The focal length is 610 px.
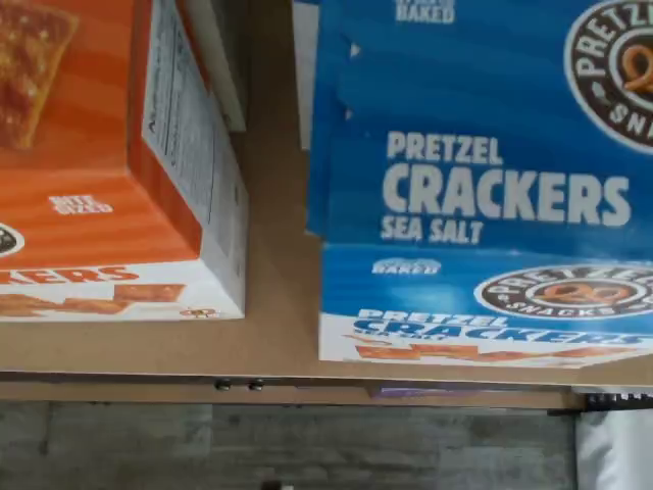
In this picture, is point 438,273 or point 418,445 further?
point 418,445

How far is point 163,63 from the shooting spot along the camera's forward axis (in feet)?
0.536

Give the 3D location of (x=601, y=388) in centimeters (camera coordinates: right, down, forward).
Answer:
(14.9, 7.4, 34.6)

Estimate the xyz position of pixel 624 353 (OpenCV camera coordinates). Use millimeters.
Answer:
(123, 41, 263)

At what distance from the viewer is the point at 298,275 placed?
0.350 meters

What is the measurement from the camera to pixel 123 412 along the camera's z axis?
1031 millimetres

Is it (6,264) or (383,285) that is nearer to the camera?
(383,285)

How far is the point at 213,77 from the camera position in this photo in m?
0.309

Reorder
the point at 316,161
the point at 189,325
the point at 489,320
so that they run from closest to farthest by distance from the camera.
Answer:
the point at 316,161, the point at 489,320, the point at 189,325

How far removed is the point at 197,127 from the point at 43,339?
19.6 centimetres

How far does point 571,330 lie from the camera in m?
0.212

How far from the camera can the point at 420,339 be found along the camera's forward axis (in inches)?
9.73

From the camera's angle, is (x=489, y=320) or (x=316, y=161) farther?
(x=489, y=320)

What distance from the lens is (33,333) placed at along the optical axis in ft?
1.110

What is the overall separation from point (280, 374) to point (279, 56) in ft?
0.636

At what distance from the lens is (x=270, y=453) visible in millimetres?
1016

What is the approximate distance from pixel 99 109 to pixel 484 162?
0.086 metres

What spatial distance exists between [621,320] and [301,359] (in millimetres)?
183

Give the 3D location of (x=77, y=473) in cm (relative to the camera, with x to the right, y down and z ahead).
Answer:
(-41.9, 35.2, 100.7)

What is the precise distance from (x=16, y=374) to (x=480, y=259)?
318mm

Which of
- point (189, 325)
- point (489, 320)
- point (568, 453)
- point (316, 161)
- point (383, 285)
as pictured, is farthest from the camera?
point (568, 453)

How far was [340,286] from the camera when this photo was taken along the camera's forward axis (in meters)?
0.166

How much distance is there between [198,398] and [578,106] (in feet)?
3.003
